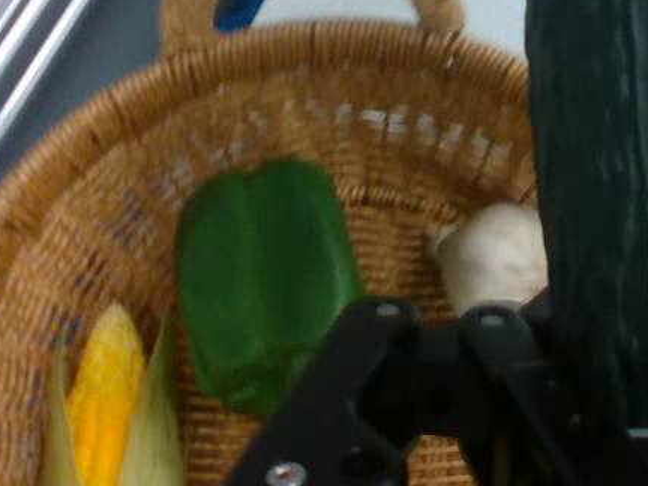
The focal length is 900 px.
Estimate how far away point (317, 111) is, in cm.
37.3
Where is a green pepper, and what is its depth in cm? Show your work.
Position in the image: (267, 275)
Edges: (180, 307), (358, 269)
Apparent span = sqrt((358 - 180)^2 + (307 - 269)^2) = 182 px
Actual span: about 6.4 cm
Distance from the camera = focal length * actual span / apparent span = 900 * 6.4 / 182 = 31.6 cm
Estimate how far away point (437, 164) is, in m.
0.379
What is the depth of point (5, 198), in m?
0.323
